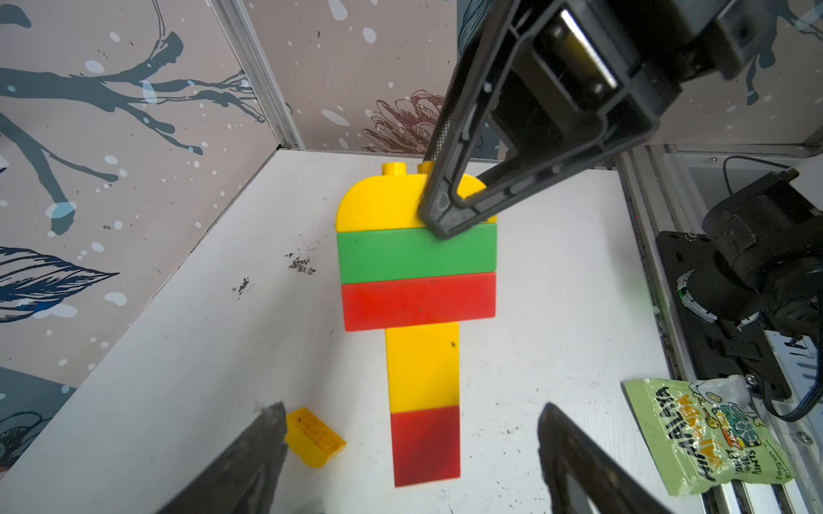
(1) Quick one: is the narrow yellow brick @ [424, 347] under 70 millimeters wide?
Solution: Yes.
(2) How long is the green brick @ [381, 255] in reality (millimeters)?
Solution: 62 millimeters.
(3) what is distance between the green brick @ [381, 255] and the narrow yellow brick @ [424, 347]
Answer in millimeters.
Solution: 42 millimeters.
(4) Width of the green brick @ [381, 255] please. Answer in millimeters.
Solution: 18 millimeters.
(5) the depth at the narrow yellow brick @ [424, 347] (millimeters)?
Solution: 122 millimeters.
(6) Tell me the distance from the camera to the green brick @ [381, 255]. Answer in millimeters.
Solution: 110 millimeters.
